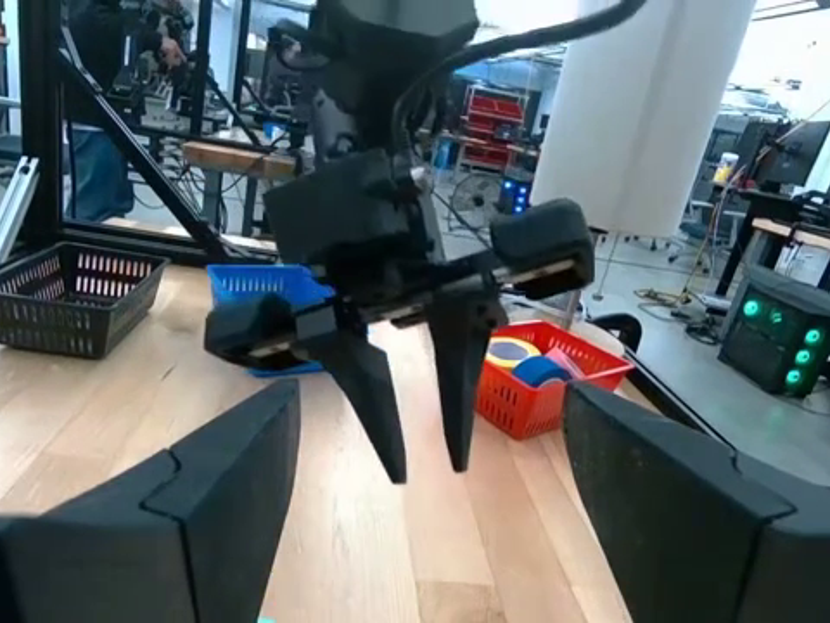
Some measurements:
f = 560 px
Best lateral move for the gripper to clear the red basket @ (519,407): left.
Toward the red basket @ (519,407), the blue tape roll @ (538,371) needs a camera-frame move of 0.017 m to the left, 0.029 m down and 0.007 m back.
